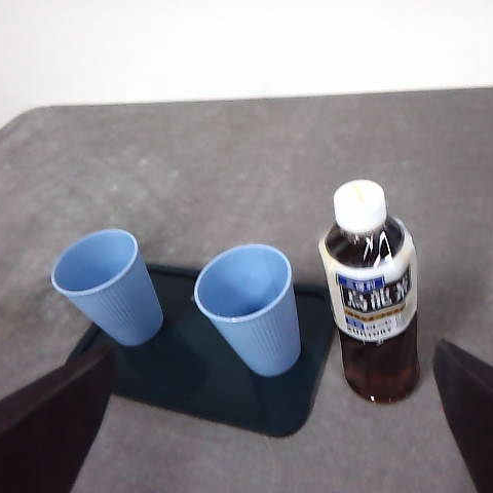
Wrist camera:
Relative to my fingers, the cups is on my left.
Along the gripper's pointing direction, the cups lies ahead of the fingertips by 27.0 cm.
